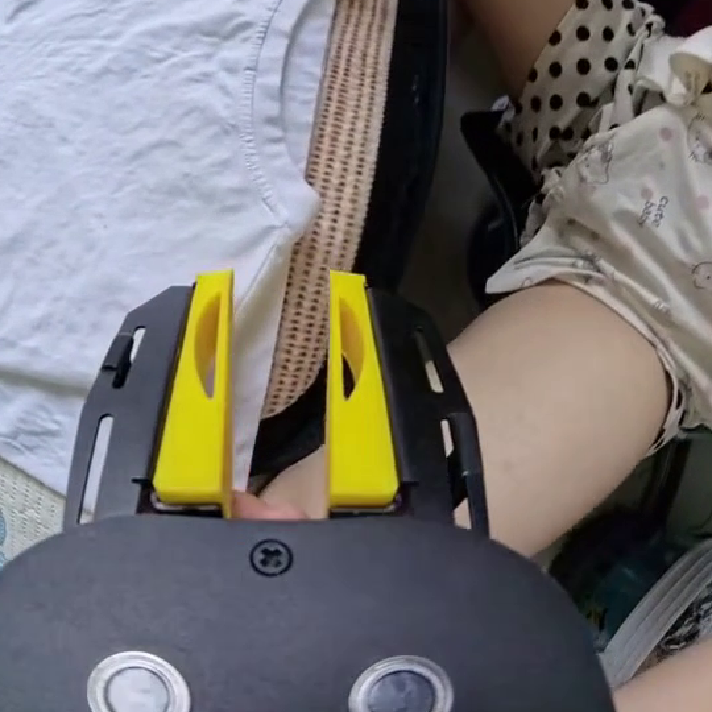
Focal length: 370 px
Q: Which has more distance from the camera: point (550, 364) or point (148, 86)?
A: Ranking point (148, 86) and point (550, 364) by depth, the farther comes out as point (550, 364).
Q: Which has more distance from the camera: point (120, 297) or point (599, 162)?
A: Ranking point (599, 162) and point (120, 297) by depth, the farther comes out as point (599, 162).
Q: Work out how far point (276, 296) is from the camera's viewpoint.
A: From the lens, point (276, 296) is about 30.1 centimetres away.
Q: I need the actual distance from point (276, 296) to point (148, 86), not the on-screen one.
A: Point (276, 296) and point (148, 86) are 24.7 centimetres apart.
Q: From where this photo was taken, how far away is point (286, 298)?
A: Along the camera's viewing axis, point (286, 298) is 31.1 centimetres out.
Q: From this vantage point, how far off is point (131, 252)?
A: Relative to the camera, point (131, 252) sits at a depth of 27.1 centimetres.
Q: Determine the distance from point (286, 298) to point (120, 297).
A: The distance from point (286, 298) to point (120, 297) is 14.8 centimetres.
